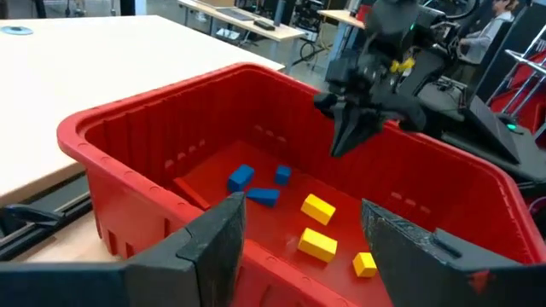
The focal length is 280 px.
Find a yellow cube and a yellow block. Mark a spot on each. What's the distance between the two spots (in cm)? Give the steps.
Yellow cube: pixel (363, 261), depth ≈ 46.8 cm
Yellow block: pixel (316, 244), depth ≈ 47.4 cm
Gap in the image plane ≈ 8.4 cm
Depth gap = 47.4 − 46.8 = 0.6 cm
Straight-line distance = √(gap in the image plane² + depth gap²) = √(8.4² + 0.6²) = 8.4 cm
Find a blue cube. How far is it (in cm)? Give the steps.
Position in the image: (241, 176)
Edges: (229, 189), (251, 167)
Span in pixels = √((251 − 229)² + (189 − 167)²) = 31 px
True span ≈ 6.8 cm
Depth = focal length × true span ÷ span in pixels = 280 × 6.8 ÷ 31 = 61.4 cm
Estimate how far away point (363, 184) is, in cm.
61.0
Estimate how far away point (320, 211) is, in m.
0.548
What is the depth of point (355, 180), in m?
0.617
